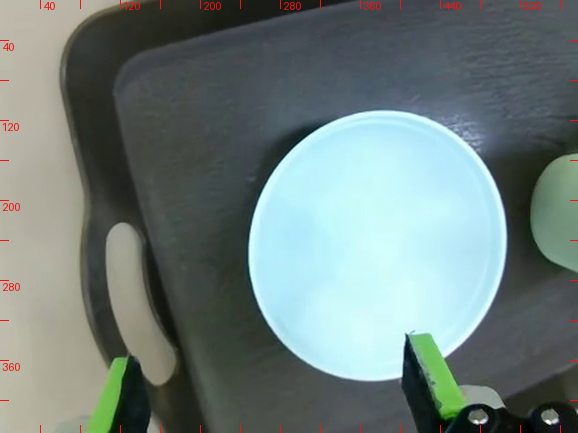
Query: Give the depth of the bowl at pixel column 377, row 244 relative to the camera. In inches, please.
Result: 9.4 inches.
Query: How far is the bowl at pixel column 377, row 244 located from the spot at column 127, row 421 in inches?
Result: 6.3 inches.
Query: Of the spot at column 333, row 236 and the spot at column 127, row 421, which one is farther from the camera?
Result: The spot at column 333, row 236.
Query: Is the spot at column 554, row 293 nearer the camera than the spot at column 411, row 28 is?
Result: No.
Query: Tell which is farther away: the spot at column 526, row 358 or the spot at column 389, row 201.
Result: The spot at column 526, row 358.
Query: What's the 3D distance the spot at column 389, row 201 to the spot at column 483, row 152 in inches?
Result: 3.2 inches.
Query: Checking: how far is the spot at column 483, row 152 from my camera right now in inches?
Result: 10.6 inches.
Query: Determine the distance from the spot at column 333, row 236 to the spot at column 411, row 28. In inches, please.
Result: 5.0 inches.
